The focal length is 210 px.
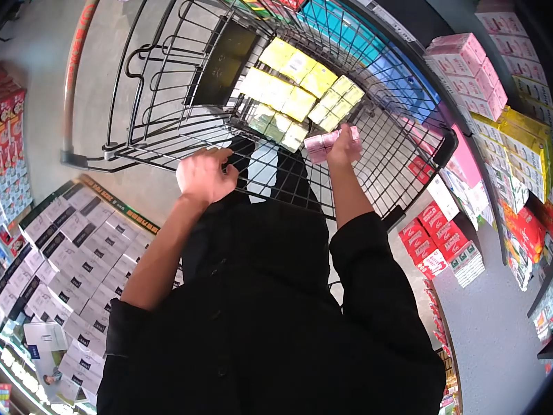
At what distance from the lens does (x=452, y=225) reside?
0.93m

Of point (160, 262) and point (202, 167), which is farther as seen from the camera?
point (202, 167)

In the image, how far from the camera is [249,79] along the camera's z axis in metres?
0.49

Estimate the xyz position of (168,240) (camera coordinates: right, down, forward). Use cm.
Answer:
(-16.2, 5.0, 29.0)

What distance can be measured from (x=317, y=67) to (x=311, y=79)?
0.124ft

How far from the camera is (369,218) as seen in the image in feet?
1.05

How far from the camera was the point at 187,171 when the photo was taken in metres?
0.34

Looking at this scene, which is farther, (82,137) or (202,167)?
(82,137)

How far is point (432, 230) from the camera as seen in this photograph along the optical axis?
103.7cm

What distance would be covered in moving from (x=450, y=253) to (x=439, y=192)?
34.9 centimetres

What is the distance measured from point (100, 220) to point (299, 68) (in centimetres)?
147.9

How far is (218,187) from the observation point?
0.35 meters

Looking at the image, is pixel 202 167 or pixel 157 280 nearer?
pixel 157 280

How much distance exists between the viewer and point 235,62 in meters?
0.42

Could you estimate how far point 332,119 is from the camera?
0.51 m

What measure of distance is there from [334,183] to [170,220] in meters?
0.32

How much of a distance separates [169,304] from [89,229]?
1326 mm

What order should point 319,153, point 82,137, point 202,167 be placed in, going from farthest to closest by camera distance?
point 82,137 > point 319,153 > point 202,167

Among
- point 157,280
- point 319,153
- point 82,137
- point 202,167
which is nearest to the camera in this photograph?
point 157,280

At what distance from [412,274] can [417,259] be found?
19.85 inches

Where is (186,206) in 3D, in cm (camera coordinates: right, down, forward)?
(-14.6, -0.2, 32.5)

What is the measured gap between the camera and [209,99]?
453 mm

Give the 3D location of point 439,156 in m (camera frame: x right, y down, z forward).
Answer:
(0.372, -0.116, 0.369)
